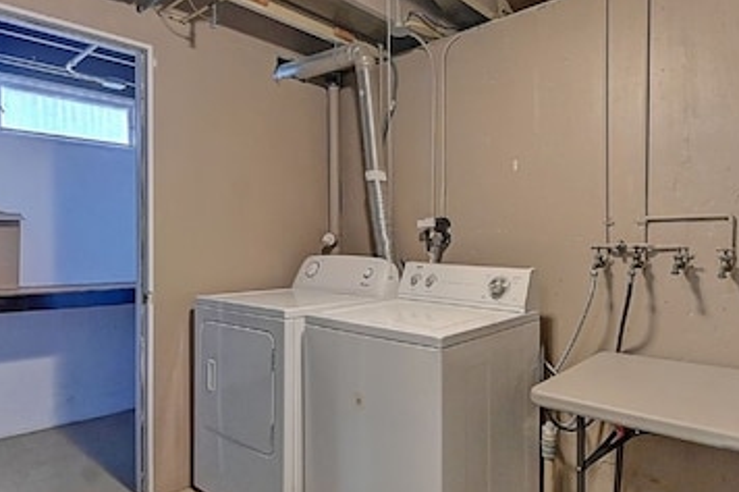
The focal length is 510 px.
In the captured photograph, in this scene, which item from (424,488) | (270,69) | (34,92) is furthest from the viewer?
(34,92)

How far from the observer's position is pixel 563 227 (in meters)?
2.18

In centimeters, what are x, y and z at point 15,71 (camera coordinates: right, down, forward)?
(-218, -111, 381)

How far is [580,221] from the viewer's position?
2.12m

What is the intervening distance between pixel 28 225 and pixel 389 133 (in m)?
2.56

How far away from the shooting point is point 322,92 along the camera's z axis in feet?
10.8

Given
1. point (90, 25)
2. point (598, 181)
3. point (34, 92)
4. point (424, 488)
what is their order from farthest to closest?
point (34, 92)
point (90, 25)
point (598, 181)
point (424, 488)

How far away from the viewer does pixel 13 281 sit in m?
3.71

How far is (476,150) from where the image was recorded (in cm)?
252

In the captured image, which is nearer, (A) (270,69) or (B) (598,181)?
(B) (598,181)

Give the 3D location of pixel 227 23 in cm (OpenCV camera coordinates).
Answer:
(-71, -119, 299)

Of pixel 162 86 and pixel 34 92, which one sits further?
pixel 34 92

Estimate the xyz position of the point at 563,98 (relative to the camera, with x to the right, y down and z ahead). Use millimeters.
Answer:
(874, -656, 2177)

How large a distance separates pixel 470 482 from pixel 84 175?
3.59 m

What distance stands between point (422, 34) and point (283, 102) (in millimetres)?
910

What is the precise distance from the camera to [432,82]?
2735 mm

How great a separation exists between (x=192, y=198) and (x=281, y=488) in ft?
4.86

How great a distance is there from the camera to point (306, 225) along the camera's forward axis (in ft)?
10.7

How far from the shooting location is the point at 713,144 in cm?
173

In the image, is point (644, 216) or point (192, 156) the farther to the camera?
point (192, 156)

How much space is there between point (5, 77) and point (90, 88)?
1.56 feet

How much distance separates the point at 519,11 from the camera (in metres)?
2.44

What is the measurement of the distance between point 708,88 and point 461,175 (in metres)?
1.18
